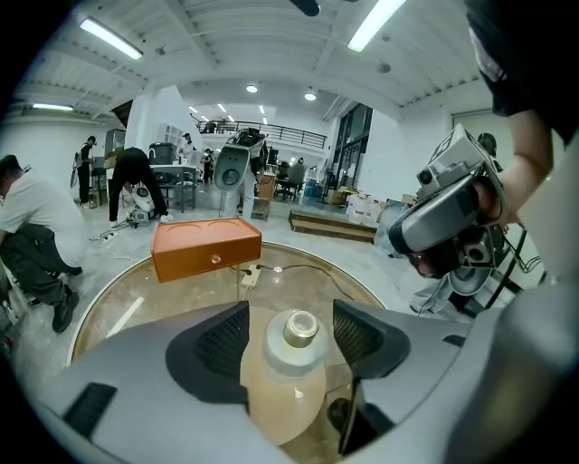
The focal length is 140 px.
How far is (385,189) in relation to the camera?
2704 millimetres

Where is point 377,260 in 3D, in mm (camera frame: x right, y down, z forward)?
(1152, 373, 1633)

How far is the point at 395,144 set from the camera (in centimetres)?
231.3

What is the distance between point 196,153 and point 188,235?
11.802 feet

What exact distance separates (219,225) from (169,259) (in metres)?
0.171

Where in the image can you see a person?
[27,227]

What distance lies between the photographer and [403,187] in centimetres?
218.0

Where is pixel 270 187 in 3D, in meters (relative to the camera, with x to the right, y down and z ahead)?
(-0.354, -0.759, 2.202)

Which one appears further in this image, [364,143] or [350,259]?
[364,143]

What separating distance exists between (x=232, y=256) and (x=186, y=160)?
2891 millimetres

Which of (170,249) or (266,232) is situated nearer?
(170,249)

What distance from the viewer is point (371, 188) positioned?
3249 mm

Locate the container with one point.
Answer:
(295,352)

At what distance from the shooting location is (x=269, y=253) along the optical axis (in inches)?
18.34

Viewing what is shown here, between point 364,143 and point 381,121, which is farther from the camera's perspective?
point 364,143

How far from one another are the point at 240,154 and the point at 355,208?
228.3cm

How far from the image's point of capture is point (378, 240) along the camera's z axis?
211.0 centimetres

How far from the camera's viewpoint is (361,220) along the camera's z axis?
2642mm

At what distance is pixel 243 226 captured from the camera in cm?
38.4
